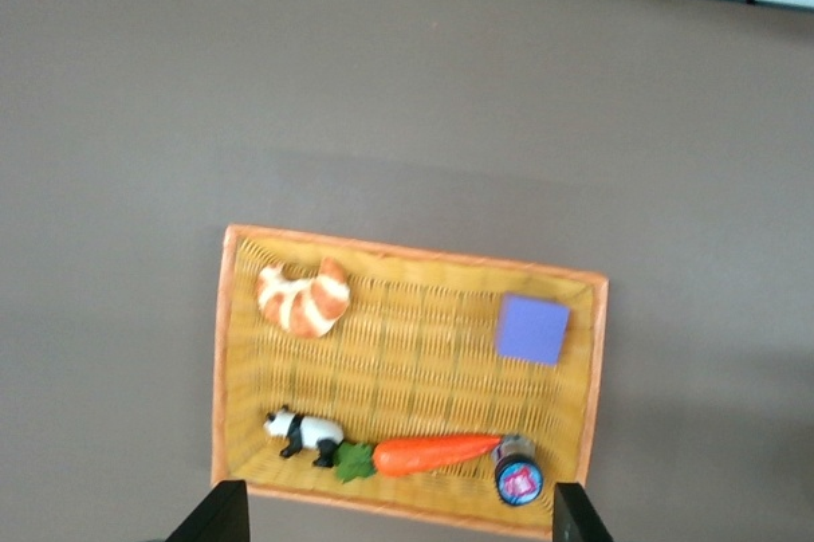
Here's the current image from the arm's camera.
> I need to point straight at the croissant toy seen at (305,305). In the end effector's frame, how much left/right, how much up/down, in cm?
12.5 to the left / 4.1 up
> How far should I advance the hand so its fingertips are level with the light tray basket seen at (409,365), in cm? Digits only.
43.0
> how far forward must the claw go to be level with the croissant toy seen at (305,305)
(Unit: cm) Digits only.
38.8
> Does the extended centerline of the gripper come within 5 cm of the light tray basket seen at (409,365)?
Yes
